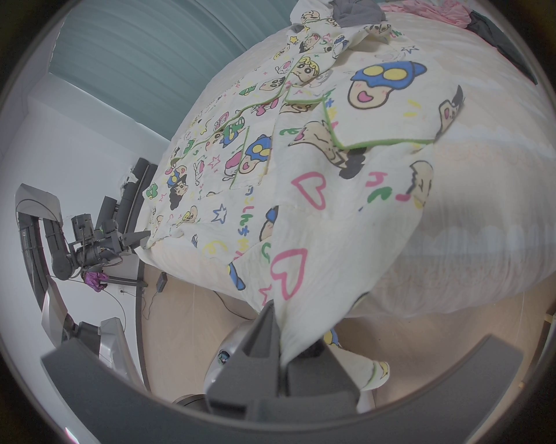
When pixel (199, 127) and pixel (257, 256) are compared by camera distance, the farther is pixel (199, 127).
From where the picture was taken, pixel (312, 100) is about 0.11 metres away.
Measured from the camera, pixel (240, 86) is 0.26 metres away.
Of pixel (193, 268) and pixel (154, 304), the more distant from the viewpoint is pixel (154, 304).
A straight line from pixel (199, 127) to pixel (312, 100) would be 0.32 metres long.
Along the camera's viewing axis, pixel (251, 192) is 0.14 metres out.
